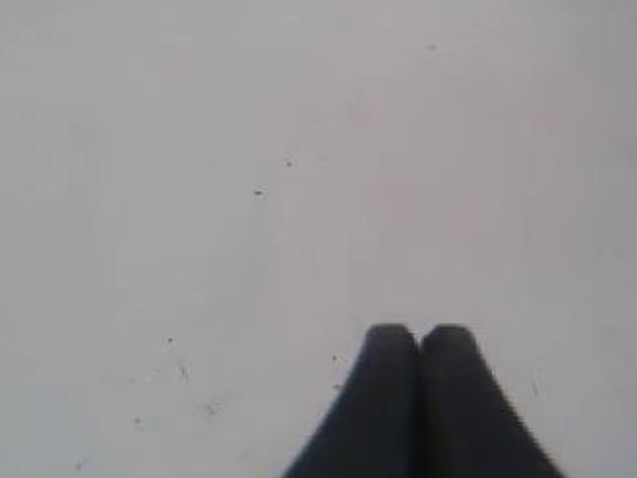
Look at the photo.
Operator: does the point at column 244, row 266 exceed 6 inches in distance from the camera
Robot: yes
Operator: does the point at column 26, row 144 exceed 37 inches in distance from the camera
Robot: no
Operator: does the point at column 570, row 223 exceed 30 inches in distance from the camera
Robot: no
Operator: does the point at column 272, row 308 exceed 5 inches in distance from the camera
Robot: yes
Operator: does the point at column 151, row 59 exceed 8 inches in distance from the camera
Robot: yes
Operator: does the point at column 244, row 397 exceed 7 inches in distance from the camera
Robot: yes
